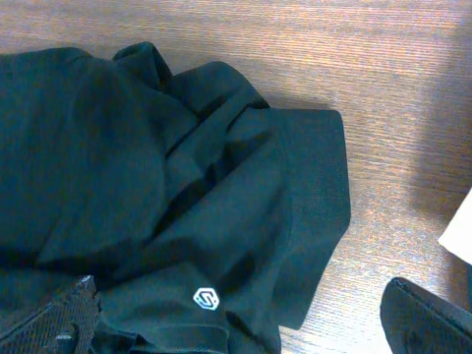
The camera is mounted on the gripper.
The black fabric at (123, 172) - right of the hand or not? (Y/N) N
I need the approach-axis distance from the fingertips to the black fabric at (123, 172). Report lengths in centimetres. approximately 19.2 cm
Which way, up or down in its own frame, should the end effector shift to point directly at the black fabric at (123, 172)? down
